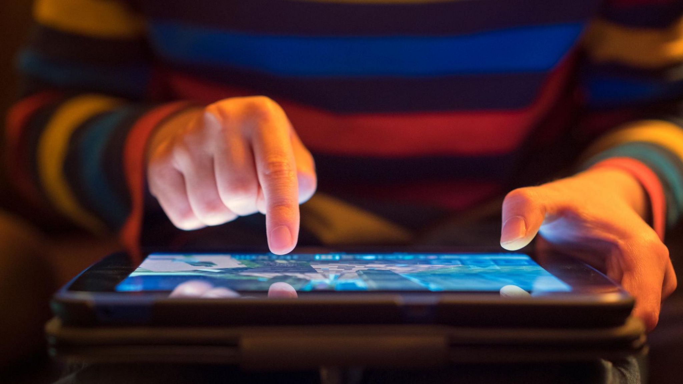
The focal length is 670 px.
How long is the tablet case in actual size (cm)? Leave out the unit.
23.8
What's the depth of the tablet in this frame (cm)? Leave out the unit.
28.7
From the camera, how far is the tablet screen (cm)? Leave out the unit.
32.1
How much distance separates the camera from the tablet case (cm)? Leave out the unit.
26.4
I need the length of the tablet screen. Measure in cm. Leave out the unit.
21.6
